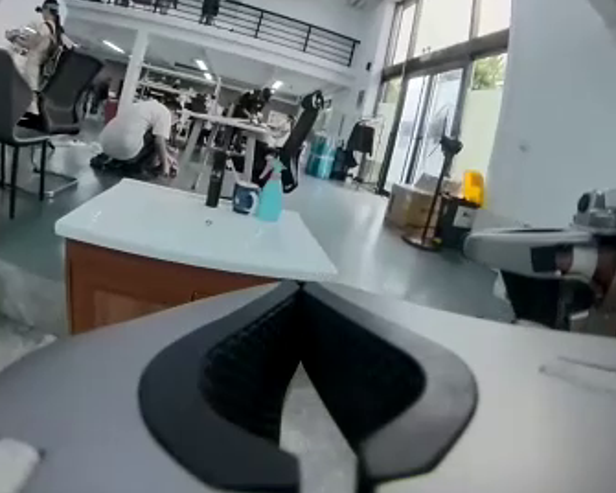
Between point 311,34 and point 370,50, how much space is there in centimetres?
151.6

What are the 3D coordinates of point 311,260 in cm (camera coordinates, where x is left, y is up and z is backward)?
(-0.9, -3.3, -67.0)

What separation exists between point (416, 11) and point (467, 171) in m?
3.716

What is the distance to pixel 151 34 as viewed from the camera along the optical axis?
4.265 metres

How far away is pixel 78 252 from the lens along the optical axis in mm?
494

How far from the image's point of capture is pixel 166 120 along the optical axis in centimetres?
217.0

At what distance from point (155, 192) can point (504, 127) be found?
3.153 m

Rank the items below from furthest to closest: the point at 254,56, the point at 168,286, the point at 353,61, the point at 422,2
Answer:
the point at 353,61, the point at 254,56, the point at 422,2, the point at 168,286

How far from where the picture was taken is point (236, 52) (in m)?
4.889

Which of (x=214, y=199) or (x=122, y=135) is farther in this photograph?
(x=122, y=135)

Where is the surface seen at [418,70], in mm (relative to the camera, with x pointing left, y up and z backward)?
(-1987, 2904, -3960)

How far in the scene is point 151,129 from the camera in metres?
2.131

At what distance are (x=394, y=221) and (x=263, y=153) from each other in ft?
6.852

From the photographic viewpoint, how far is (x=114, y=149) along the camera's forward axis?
74.17 inches

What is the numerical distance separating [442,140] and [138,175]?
295.7cm

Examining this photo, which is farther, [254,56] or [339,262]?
[254,56]

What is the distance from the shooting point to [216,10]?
446.1 cm

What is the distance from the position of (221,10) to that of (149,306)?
272.52 inches

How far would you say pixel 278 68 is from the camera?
18.846ft

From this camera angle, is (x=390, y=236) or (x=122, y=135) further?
(x=390, y=236)

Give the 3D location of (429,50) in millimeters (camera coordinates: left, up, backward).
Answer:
(-2187, 3210, -3754)

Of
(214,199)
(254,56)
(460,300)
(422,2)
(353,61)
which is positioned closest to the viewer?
(214,199)

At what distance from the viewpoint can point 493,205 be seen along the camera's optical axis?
2.574m
